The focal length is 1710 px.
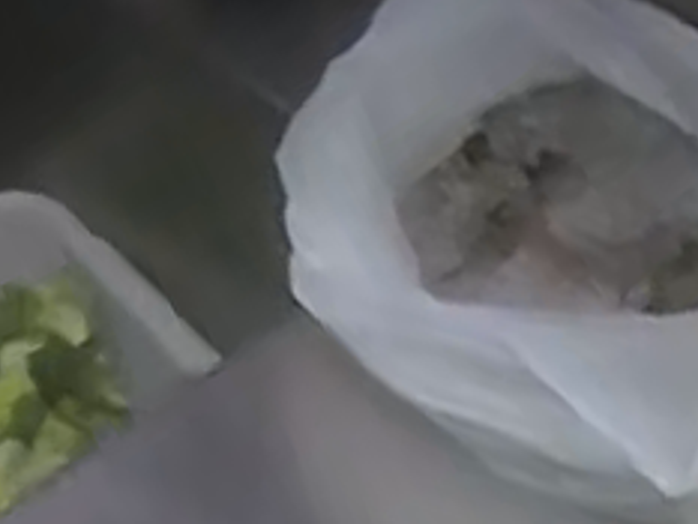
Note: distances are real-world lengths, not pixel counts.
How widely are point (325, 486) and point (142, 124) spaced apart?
68.8 cm

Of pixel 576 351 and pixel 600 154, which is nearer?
pixel 576 351

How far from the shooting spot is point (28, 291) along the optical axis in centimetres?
125.9

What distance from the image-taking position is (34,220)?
124.6 centimetres

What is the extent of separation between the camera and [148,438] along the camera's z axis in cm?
76.3

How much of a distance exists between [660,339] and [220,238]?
82.5 cm

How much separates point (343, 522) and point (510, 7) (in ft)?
0.80

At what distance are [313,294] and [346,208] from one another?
0.234 ft

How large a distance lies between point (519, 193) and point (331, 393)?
0.13m

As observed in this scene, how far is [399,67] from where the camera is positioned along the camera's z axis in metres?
0.79

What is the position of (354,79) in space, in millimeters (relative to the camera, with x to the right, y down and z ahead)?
(2, -83, 789)

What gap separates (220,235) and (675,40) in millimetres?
738

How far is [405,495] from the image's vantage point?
0.75 metres

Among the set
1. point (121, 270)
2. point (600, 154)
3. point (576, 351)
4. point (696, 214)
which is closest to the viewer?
point (576, 351)

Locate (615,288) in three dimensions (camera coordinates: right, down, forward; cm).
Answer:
(11.7, 1.2, 76.7)

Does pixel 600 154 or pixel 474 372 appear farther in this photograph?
pixel 600 154

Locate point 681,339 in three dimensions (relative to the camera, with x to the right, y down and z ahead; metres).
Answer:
(0.128, 0.030, 0.674)

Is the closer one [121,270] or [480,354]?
[480,354]

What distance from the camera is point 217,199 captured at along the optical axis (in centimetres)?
144.4

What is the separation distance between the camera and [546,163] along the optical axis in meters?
0.81

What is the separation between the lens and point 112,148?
1.40 metres

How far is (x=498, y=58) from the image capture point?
782 millimetres

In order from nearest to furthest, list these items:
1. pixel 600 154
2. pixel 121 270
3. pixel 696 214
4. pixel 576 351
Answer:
1. pixel 576 351
2. pixel 696 214
3. pixel 600 154
4. pixel 121 270
